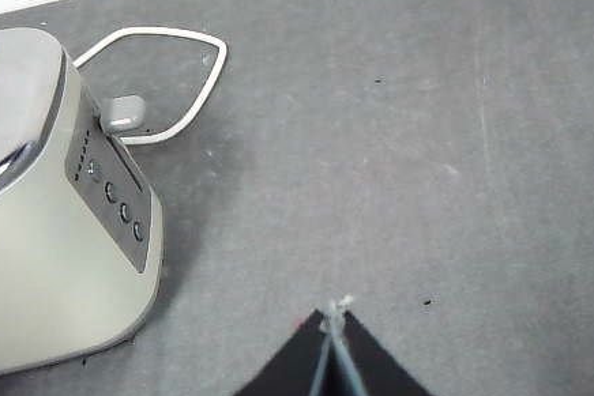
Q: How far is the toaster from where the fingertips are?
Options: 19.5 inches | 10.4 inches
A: 10.4 inches
